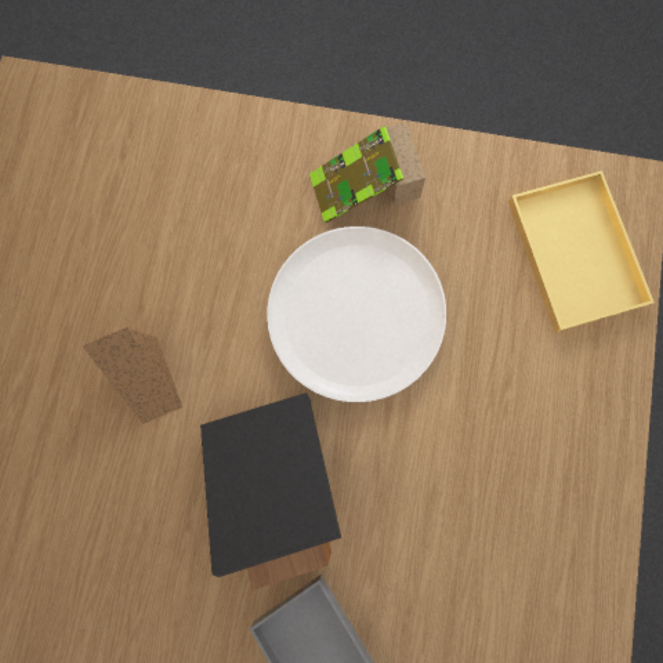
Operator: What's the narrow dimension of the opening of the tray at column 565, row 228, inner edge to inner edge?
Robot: 10.0 cm
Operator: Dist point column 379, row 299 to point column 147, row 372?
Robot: 25.0 cm
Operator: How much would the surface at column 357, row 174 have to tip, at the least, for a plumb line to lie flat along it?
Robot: 59°
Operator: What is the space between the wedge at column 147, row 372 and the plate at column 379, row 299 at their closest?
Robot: 11.4 cm
